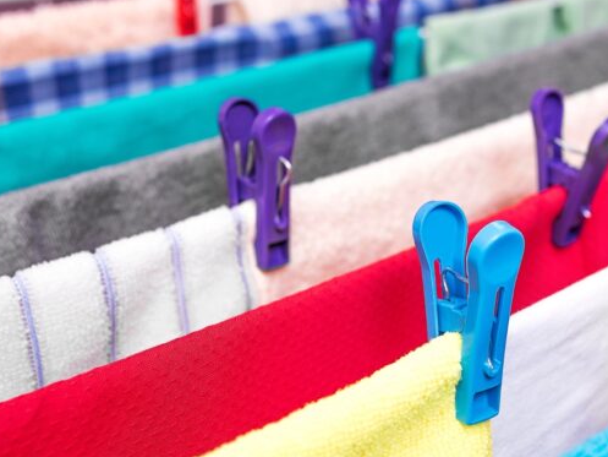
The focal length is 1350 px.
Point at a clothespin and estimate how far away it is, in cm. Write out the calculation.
Location: (469, 298)
Opposite edges: (454, 203), (488, 419)
Size in pixels = sqrt((488 - 454)**2 + (419 - 203)**2) = 219 px
Real size ~ 7.8 cm
Distance = focal length * real size / size in pixels = 1350 * 7.8 / 219 = 48.1 cm
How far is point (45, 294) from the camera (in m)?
0.529
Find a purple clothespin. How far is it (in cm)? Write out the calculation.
Location: (261, 173)
Opposite edges: (247, 99), (277, 268)
Size in pixels = sqrt((277 - 247)**2 + (268 - 99)**2) = 172 px
Real size ~ 7.5 cm
Distance = focal length * real size / size in pixels = 1350 * 7.5 / 172 = 58.9 cm
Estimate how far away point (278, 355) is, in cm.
51.8
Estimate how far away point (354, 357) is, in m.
0.540
